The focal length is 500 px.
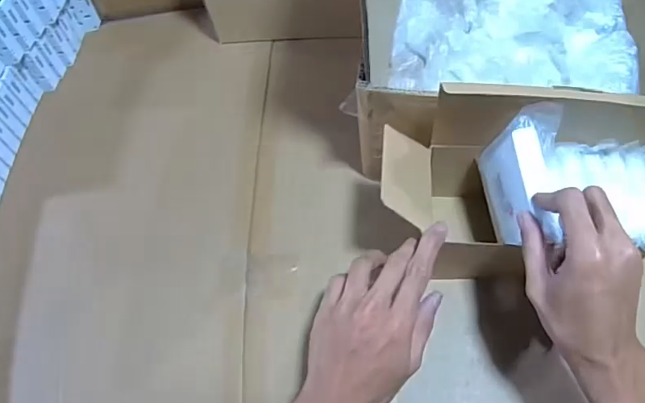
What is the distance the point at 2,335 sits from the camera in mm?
497

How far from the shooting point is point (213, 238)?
51.3cm

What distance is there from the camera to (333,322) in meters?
0.375

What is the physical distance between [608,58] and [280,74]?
38.9 cm

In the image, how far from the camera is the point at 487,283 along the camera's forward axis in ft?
1.493

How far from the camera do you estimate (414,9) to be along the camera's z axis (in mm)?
605

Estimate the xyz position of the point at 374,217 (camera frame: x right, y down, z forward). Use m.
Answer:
(0.053, 0.017, 0.507)

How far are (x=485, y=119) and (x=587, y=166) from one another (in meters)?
0.105

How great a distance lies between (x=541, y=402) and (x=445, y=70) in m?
0.368

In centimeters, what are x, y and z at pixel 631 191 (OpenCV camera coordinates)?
(28.0, -1.3, 39.2)

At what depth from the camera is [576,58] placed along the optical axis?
515 mm

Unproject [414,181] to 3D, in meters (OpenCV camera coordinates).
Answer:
(0.074, -0.016, 0.396)

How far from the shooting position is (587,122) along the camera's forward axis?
1.233 feet

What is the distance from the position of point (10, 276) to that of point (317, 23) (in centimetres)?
49.6

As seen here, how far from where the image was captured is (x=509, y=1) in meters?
0.510

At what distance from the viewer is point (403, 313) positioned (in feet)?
1.167

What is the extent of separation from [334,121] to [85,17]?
0.457 meters
